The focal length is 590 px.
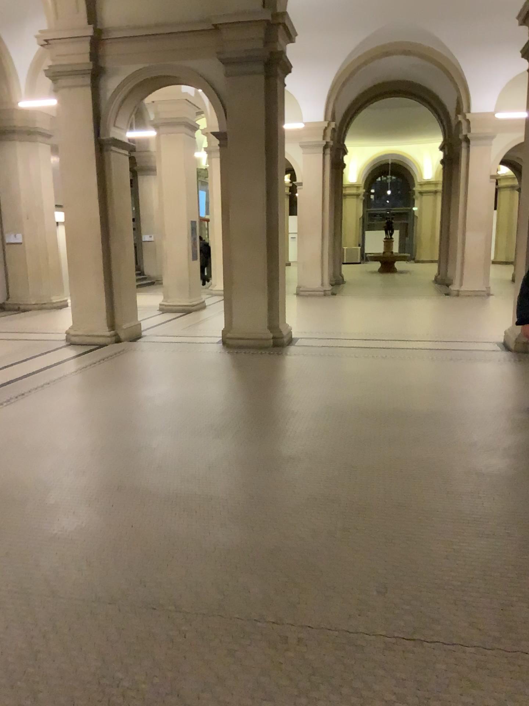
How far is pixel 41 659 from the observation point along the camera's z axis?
91.6 inches

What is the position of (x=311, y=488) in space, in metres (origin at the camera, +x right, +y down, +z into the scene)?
(0.32, 0.95, 3.89)

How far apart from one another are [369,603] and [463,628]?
41cm

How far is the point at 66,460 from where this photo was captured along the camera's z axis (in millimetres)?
4406

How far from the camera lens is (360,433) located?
16.1ft

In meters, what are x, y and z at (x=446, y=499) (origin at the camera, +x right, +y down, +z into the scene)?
(1.15, 0.97, 3.69)

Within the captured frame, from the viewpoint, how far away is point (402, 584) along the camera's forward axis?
9.20ft

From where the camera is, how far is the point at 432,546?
3141 millimetres

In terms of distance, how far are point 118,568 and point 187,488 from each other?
987 millimetres

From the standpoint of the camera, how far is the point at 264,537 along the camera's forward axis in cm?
326

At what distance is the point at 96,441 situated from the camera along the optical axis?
479 cm

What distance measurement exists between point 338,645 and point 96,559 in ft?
4.43

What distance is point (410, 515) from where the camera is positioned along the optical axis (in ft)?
11.4

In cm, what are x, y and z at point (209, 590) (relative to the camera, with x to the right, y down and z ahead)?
(-26, 116, 278)

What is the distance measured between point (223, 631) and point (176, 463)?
6.37ft

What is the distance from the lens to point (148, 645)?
7.91 feet
